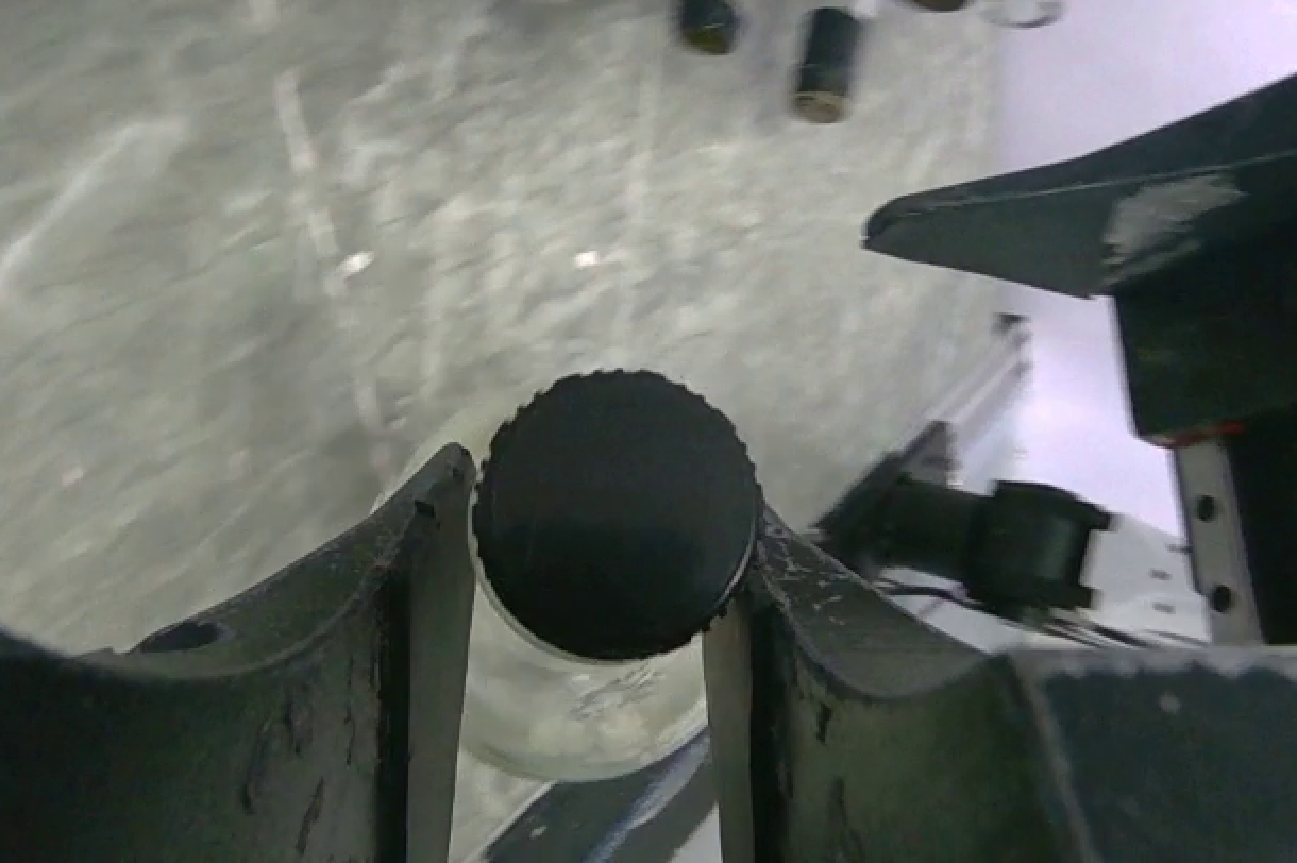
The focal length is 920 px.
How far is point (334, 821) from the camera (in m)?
0.071
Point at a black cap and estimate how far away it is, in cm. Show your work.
Location: (617, 511)
Edge pixels: (549, 645), (678, 386)
Size in the image = √((678 - 549)² + (645 - 386)²) = 289 px
Actual size ≈ 2.7 cm
Depth = focal length × actual size / size in the image = 920 × 2.7 / 289 = 8.6 cm
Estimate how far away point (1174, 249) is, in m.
0.204
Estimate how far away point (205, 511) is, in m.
0.278
